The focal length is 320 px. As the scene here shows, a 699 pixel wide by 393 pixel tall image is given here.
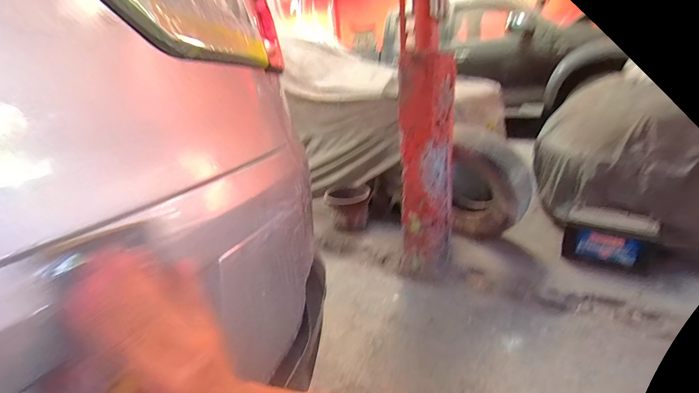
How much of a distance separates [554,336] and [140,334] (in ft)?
4.435

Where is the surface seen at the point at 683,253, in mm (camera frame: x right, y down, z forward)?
(1171, 201, 1109)

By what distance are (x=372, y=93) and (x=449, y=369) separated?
1525mm

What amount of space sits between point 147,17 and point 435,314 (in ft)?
4.369

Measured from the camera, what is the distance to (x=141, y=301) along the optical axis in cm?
22.4

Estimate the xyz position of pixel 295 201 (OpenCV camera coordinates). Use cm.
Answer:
(-8.0, 0.7, 47.3)

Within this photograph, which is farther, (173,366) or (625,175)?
(625,175)

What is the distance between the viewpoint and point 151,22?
26.6cm

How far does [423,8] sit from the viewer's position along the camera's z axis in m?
1.085

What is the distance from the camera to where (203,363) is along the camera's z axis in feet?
0.762

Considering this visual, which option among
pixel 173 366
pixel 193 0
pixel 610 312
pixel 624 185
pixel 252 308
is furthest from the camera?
pixel 624 185

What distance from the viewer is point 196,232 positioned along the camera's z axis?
29.2 centimetres

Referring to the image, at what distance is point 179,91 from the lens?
45.1cm

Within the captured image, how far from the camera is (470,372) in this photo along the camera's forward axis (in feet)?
3.289

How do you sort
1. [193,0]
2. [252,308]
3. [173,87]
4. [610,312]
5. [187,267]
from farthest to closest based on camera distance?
[610,312], [173,87], [252,308], [193,0], [187,267]

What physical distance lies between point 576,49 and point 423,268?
1958 mm

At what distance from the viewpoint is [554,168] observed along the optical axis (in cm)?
159.9

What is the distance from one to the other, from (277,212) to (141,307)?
0.693 ft

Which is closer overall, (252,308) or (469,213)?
(252,308)

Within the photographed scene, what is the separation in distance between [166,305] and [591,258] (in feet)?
5.078

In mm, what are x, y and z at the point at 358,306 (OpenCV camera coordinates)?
(41, 478, 1373)

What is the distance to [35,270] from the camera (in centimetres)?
19.7

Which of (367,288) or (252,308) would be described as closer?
(252,308)
